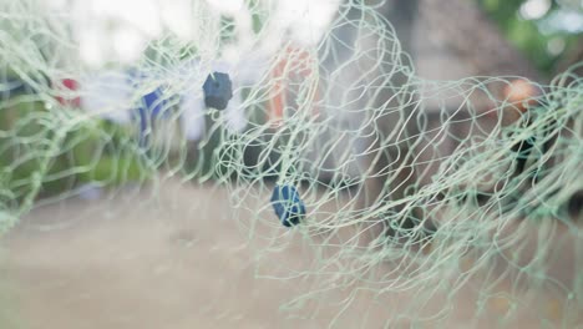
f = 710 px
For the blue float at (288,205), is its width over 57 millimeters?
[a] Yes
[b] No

b

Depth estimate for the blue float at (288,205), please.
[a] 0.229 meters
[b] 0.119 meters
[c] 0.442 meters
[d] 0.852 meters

d

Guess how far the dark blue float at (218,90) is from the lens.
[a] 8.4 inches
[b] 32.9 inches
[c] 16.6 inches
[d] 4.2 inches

b

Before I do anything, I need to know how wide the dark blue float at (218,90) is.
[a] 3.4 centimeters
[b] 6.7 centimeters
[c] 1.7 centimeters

a

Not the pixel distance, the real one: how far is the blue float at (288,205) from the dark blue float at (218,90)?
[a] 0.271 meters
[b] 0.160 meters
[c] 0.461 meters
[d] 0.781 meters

b

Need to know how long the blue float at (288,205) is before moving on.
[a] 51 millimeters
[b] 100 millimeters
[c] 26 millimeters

a

